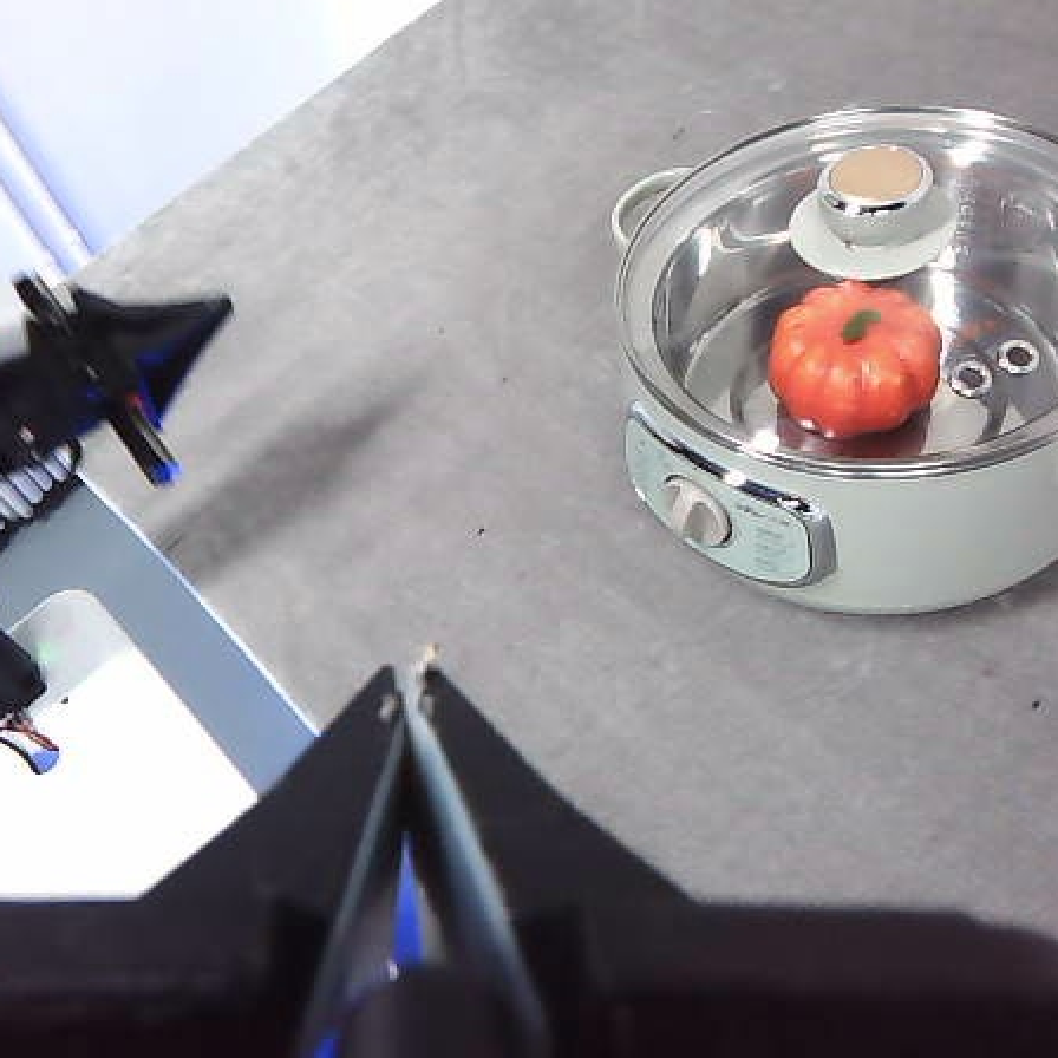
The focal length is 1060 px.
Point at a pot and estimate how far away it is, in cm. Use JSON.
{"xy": [863, 518], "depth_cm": 46.2}
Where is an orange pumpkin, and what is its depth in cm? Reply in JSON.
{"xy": [856, 355], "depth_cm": 51.1}
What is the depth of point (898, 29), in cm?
80.4
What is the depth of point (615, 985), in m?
0.05
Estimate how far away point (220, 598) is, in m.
0.67
